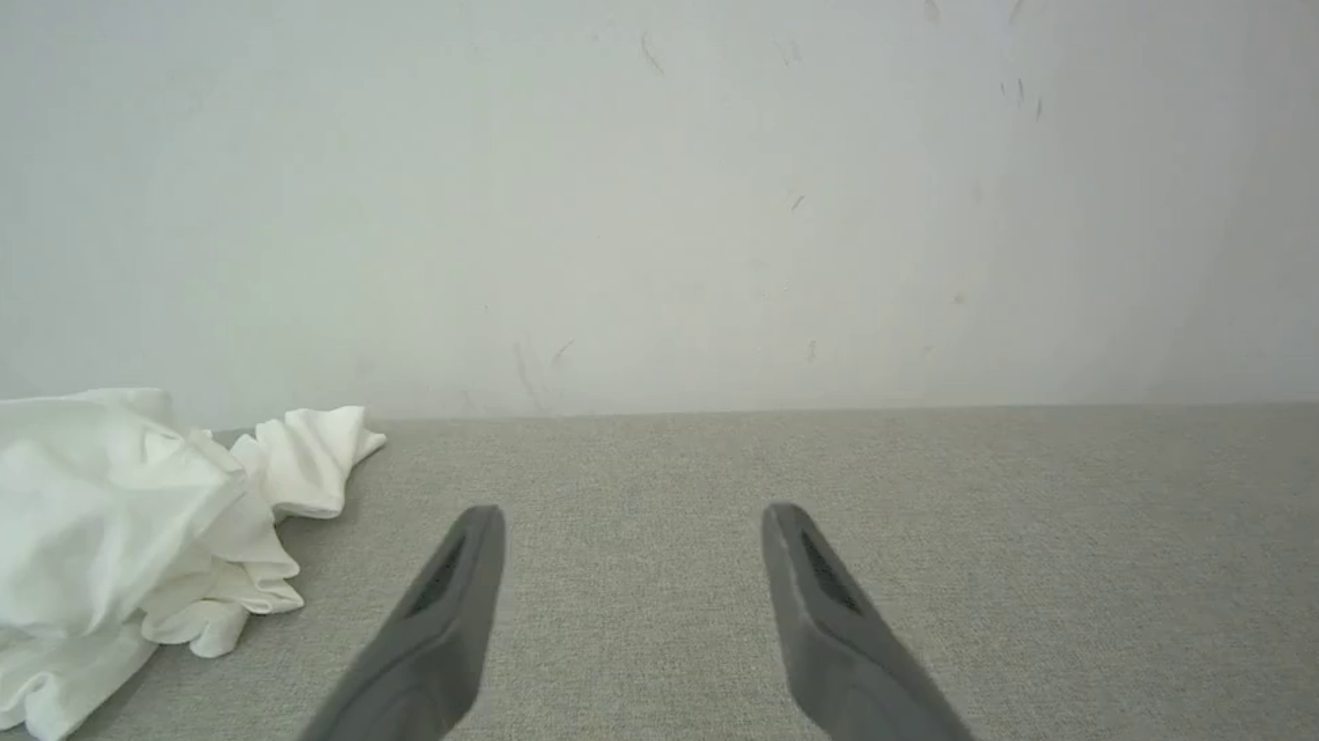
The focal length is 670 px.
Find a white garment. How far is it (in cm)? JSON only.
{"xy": [39, 537], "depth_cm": 23.4}
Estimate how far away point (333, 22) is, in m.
0.462
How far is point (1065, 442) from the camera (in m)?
0.430
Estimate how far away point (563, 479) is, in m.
0.397
